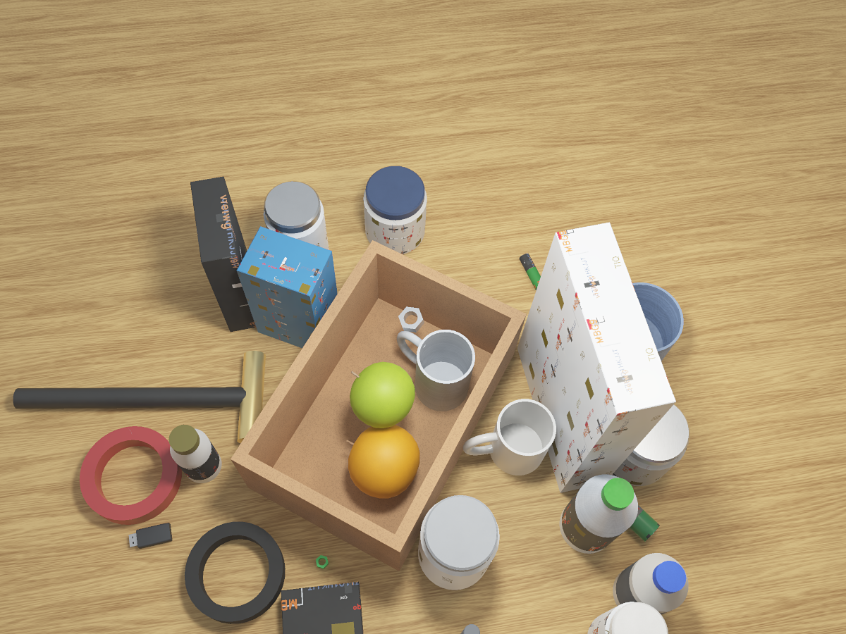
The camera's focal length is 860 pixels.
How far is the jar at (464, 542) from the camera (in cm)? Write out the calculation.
Physical size: about 7.8 cm
Edge pixels: (419, 537), (497, 547)
Size in pixels = sqrt((497 - 419)^2 + (547 - 537)^2) = 79 px
Depth = focal length * physical size / size in pixels = 860 * 7.8 / 79 = 84.9 cm
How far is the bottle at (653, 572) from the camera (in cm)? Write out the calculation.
Physical size: about 5.2 cm
Edge pixels: (647, 604), (657, 552)
Size in pixels = sqrt((657 - 647)^2 + (604 - 552)^2) = 53 px
Depth = focal length * physical size / size in pixels = 860 * 5.2 / 53 = 84.4 cm
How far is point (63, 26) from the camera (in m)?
1.288
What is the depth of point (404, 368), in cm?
106.6
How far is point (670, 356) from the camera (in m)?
1.087
